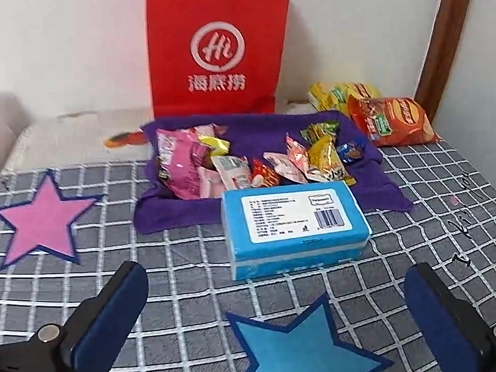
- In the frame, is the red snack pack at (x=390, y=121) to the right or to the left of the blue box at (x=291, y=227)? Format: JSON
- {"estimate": "right"}
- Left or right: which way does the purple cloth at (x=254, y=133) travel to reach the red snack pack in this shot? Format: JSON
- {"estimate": "right"}
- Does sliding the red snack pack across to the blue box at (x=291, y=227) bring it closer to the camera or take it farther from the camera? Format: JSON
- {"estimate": "closer"}
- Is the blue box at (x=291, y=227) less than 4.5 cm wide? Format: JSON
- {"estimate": false}
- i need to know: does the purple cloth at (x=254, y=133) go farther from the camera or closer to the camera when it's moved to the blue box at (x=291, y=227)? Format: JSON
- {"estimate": "closer"}
